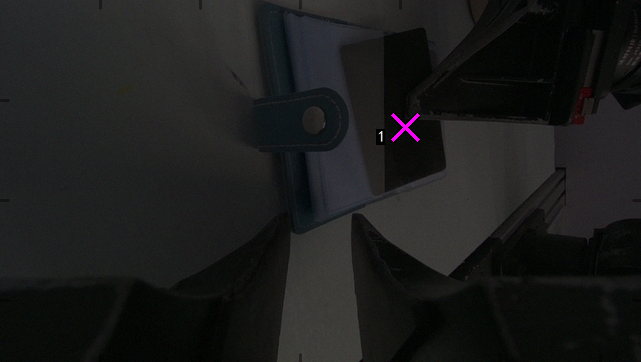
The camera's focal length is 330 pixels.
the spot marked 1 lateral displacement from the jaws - right by 51 millimetres
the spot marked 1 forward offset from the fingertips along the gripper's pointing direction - 65 millimetres
